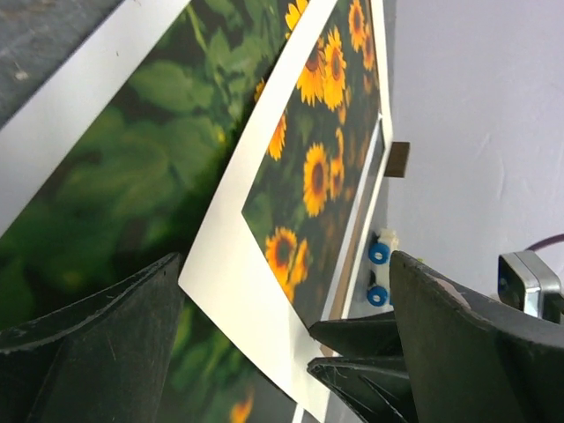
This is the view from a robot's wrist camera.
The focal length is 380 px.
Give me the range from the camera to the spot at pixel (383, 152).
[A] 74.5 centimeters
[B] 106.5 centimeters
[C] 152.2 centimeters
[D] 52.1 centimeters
D

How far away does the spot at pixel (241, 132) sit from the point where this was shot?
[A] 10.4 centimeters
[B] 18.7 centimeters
B

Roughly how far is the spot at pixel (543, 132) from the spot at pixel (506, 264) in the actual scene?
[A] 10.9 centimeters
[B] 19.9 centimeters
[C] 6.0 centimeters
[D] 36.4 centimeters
D

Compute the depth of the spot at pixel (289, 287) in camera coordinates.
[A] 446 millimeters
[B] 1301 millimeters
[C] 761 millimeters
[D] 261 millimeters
D

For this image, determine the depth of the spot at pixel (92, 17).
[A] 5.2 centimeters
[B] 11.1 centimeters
B

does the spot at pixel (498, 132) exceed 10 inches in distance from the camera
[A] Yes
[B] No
A

